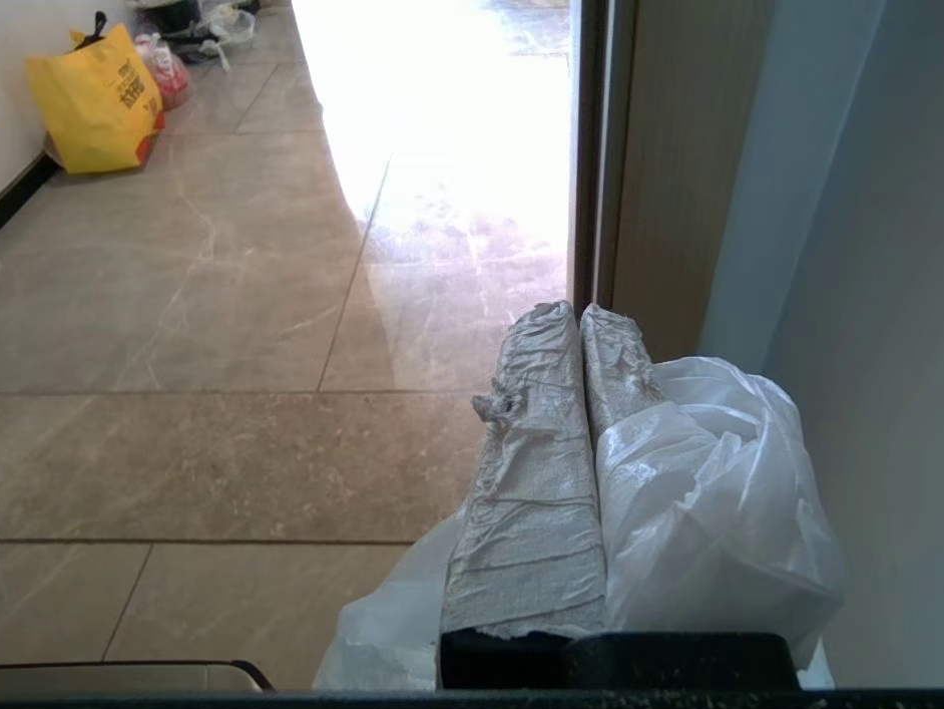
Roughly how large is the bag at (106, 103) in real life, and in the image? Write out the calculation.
True size ~ 25.7 cm
Edge pixels: (46, 125), (155, 86)
Apparent size = sqrt((155 - 46)**2 + (125 - 86)**2) = 116 px
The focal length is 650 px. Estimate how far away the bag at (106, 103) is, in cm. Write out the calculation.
Depth = focal length * true size / apparent size = 650 * 25.7 / 116 = 144.0 cm
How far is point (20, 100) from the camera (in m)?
1.421
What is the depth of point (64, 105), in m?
1.341
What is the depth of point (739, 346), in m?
0.567
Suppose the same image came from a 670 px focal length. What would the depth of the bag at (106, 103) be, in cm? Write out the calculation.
Depth = focal length * true size / apparent size = 670 * 25.7 / 116 = 148.4 cm
